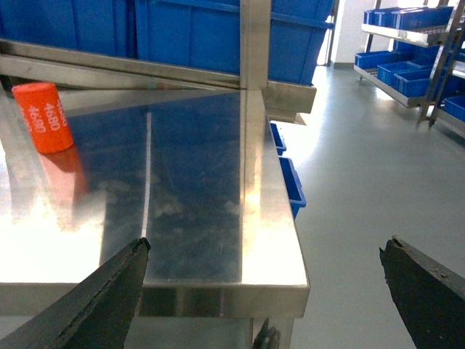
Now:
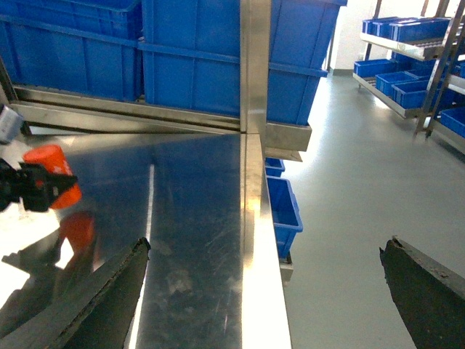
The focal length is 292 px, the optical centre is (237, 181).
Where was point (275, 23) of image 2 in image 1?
out of view
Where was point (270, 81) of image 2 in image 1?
[272, 34]
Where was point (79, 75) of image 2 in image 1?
[67, 29]
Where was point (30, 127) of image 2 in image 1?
[14, 85]
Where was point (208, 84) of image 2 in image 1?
[205, 38]
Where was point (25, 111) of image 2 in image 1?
[7, 64]
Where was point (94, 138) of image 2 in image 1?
[83, 94]
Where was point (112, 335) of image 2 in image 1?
on the gripper
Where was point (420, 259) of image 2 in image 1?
on the gripper
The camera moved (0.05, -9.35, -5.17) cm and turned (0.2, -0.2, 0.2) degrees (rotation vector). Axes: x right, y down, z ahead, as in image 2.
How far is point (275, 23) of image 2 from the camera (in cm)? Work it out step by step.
Same point in image 1: out of view, so can't triangulate
Depth by eye ≈ 67.5 cm
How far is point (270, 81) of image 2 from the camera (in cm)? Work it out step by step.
Same point in image 1: (272, 34)
Lens distortion: small
With the camera's turn undone = (272, 34) rotated by (-0.2, 0.2, -0.2) degrees = (272, 35)
Parallax in y = 35 − 81 = -46 px
Pixels from centre = 35 − 181 = -146 px
Depth = (focal length × move down − pixels from centre × move ahead) / parallax = (292 × (-9.35) − (-146) × (-5.17)) / (-46) = (-2730.2 − 754.82) / (-46) = -3485.02 / (-46) = 75.8 cm
